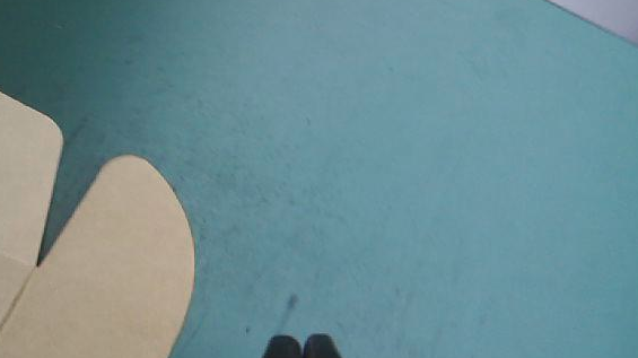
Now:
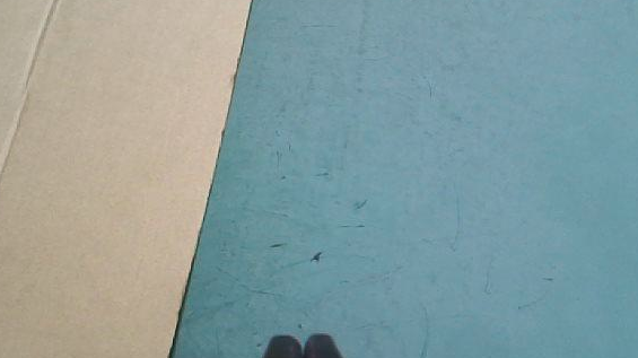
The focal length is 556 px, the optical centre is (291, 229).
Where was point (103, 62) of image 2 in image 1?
out of view
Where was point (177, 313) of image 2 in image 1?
out of view
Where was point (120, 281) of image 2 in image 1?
out of view
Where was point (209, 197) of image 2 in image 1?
out of view
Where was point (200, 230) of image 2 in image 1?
out of view
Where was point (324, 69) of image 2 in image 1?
out of view
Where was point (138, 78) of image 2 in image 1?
out of view
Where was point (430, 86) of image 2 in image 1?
out of view
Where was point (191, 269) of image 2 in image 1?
out of view
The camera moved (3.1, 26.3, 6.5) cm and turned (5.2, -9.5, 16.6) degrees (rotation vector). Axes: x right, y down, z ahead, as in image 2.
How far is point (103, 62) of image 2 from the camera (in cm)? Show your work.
Same point in image 1: out of view, so can't triangulate
Depth by eye ≈ 28.5 cm
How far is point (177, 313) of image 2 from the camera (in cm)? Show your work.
Same point in image 1: out of view, so can't triangulate
Depth by eye ≈ 24.0 cm
